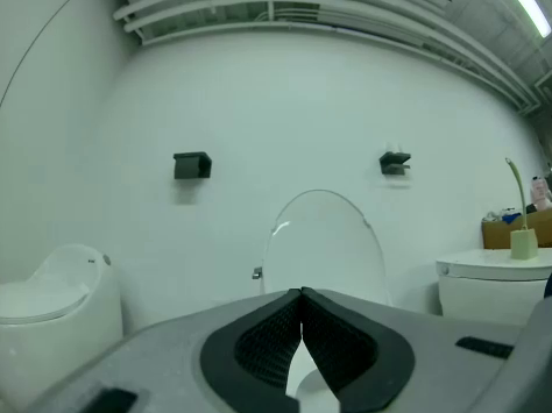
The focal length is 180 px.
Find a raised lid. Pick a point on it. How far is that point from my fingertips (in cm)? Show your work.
Where the fingertips would meet: pixel (305, 282), depth: about 11.0 cm
Raised lid: pixel (323, 243), depth: about 51.6 cm
Forward = object depth - fingertip depth = 51.6 - 11.0 = 40.6 cm
Right of the fingertips: about 8.2 cm
Down from the fingertips: about 7.5 cm
Distance = sqrt(forward^2 + right^2 + down^2) = sqrt(40.6^2 + 8.2^2 + 7.5^2) = 42.1 cm
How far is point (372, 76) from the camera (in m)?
1.18
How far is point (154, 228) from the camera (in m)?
0.78
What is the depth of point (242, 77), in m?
1.07
